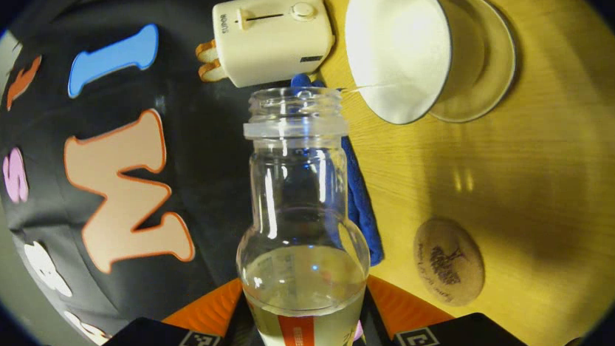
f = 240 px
depth to the spot at (197, 148) (cm) = 44
nearer of the cream toaster located at (270, 38) and the round cork coaster located at (449, 261) = round cork coaster
the spot at (334, 268) depth value (cm) = 9
